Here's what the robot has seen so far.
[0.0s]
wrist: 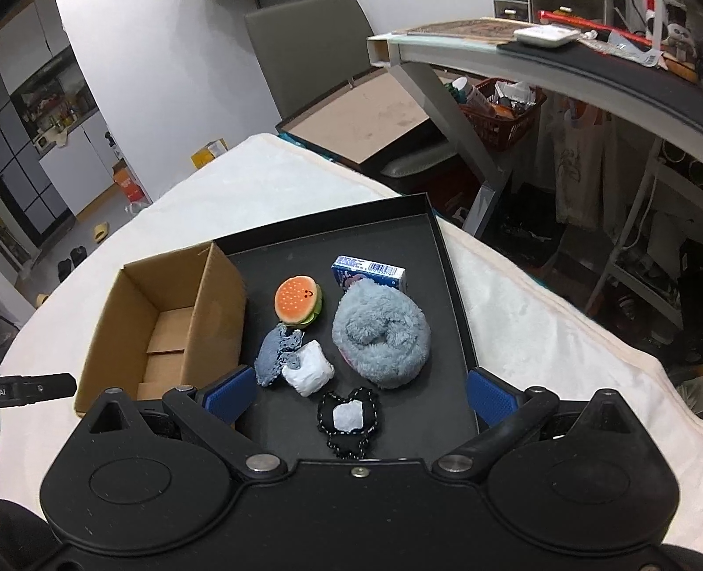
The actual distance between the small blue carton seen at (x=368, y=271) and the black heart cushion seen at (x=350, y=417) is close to 13.8 cm.
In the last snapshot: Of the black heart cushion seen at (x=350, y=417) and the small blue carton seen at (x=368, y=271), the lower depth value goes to the black heart cushion.
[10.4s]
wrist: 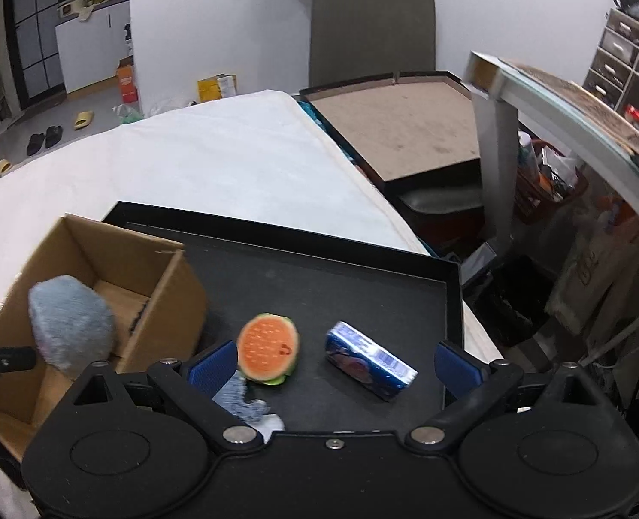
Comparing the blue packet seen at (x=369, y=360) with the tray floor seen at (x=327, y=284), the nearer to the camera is the blue packet.
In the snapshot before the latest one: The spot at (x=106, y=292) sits 50.5 cm from the camera.
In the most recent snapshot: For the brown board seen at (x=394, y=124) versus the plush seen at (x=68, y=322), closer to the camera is the plush.
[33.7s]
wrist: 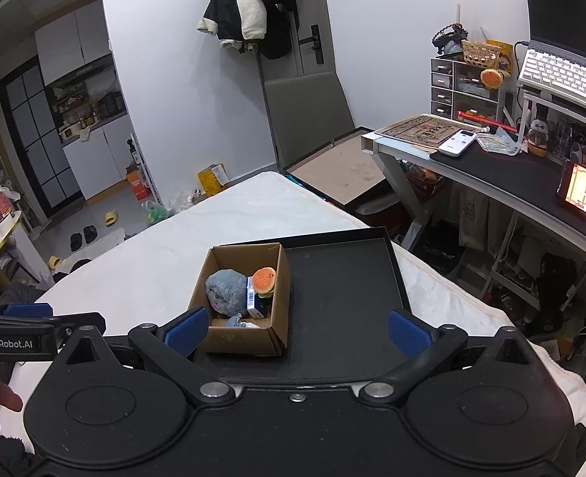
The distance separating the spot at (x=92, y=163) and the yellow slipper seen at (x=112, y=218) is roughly 87.1 cm.
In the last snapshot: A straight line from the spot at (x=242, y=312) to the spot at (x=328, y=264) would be 22.2 cm long.
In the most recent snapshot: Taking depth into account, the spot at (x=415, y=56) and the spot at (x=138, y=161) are 190.1 cm apart.
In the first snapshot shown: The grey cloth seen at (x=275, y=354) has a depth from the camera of 30.7 cm.
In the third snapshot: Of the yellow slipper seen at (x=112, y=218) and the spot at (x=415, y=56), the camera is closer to the spot at (x=415, y=56).
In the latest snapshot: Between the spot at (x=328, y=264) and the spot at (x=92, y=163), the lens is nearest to the spot at (x=328, y=264).
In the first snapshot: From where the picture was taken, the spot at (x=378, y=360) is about 26.1 cm away.
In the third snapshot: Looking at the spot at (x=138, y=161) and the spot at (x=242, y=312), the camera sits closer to the spot at (x=242, y=312).
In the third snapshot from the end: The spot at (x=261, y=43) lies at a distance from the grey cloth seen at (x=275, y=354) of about 80.3 cm.
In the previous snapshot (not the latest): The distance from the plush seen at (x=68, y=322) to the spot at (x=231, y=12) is 152.6 cm.
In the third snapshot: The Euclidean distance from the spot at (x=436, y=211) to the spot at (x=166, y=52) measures 170.1 cm.
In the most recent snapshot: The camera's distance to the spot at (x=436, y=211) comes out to 94.0 cm.
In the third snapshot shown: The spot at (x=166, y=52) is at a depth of 129.7 cm.
